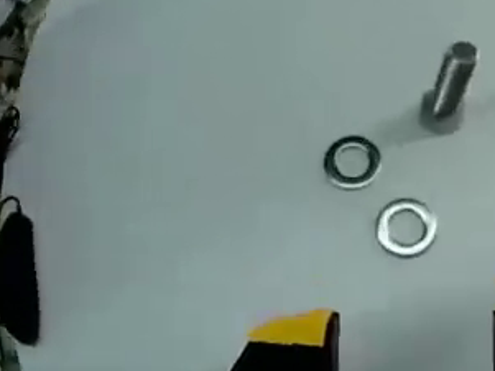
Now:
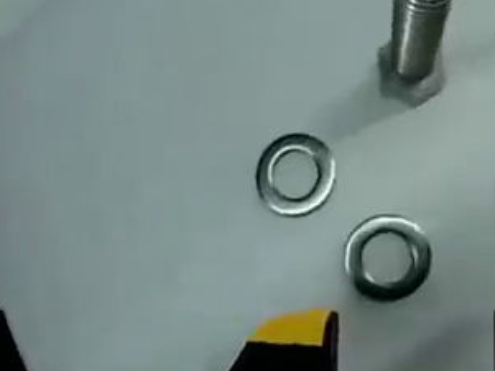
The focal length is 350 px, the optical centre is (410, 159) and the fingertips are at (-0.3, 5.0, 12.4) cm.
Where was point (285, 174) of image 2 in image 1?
[346, 161]
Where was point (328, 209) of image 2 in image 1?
[372, 188]
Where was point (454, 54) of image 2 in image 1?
[470, 105]
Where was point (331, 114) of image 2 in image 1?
[383, 128]
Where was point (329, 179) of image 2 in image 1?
[377, 170]
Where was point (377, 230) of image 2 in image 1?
[403, 209]
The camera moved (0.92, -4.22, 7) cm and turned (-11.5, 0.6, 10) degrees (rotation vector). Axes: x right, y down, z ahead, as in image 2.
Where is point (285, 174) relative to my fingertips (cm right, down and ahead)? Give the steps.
Match in image 1: (346, 161)
Lens distortion: small
Without the rotation = (346, 161) rotated by (11.5, -0.6, -10) degrees = (336, 102)
Parallax in y = 102 − 174 = -72 px
Pixels from centre = 102 − 159 = -57 px
Depth = (focal length × move down − pixels from centre × move ahead) ÷ parallax = (350 × (-4.22) − (-57) × 7) ÷ (-72) = (-1477 − (-399)) ÷ (-72) = -1078 ÷ (-72) = 15.0 cm
Right of the camera ≈ -5.6 cm
Down from the camera ≈ 0.7 cm
From the fingertips = (right, down, depth) − fingertips = (-5.6, 0.7, 15.0) − (-0.3, 5.0, 12.4) = (-5.3, -4.3, 2.6) cm
Between the fingers? no
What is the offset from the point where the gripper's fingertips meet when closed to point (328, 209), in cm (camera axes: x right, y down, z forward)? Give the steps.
Match in image 1: (372, 188)
Lens distortion: small
Without the rotation = (372, 188) rotated by (11.5, -0.6, -10) degrees = (368, 124)
Parallax in y = 124 − 209 = -85 px
Pixels from centre = 124 − 159 = -35 px
Depth = (focal length × move down − pixels from centre × move ahead) ÷ parallax = (350 × (-4.22) − (-35) × 7) ÷ (-85) = (-1477 − (-245)) ÷ (-85) = -1232 ÷ (-85) = 14.5 cm
Right of the camera ≈ -3.6 cm
Down from the camera ≈ 2.1 cm
From the fingertips = (right, down, depth) − fingertips = (-3.6, 2.1, 14.5) − (-0.3, 5.0, 12.4) = (-3.3, -2.9, 2.1) cm
Between the fingers? no
